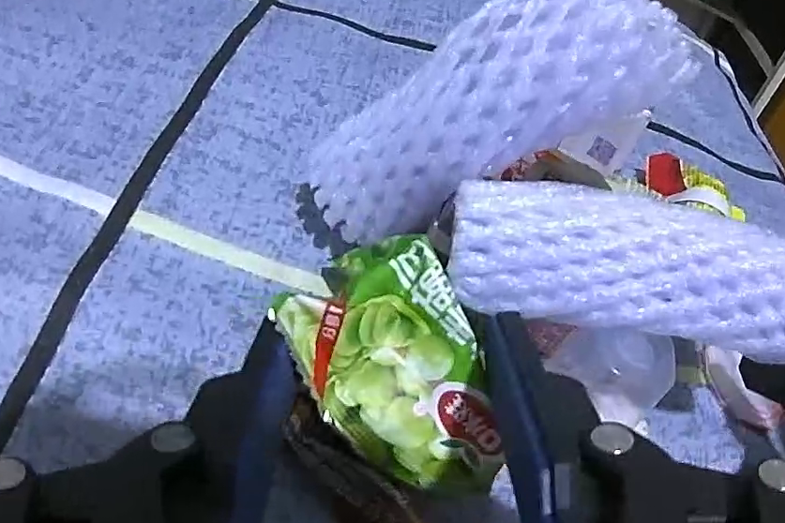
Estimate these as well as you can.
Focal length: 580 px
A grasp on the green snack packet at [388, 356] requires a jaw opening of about 1.4 inches.
